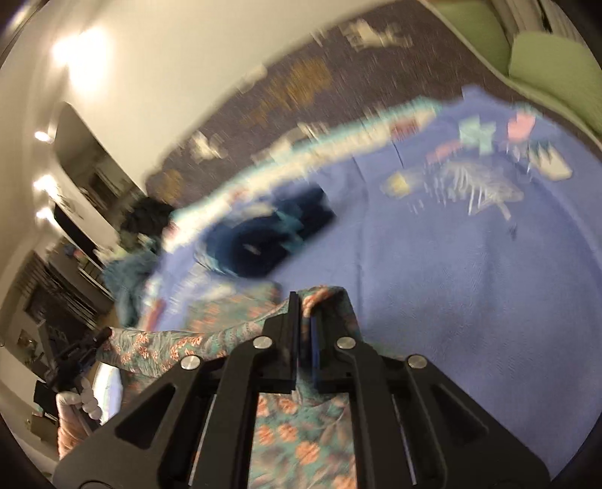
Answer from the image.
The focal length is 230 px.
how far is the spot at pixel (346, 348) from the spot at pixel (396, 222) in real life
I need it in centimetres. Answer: 20.0 centimetres
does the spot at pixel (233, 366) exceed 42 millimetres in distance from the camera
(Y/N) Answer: Y
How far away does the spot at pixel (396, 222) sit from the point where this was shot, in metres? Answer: 0.246 metres
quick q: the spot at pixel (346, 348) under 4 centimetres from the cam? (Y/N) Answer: N
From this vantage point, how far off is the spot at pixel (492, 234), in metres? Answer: 0.157 metres
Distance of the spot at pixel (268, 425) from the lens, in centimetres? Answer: 14.9 centimetres
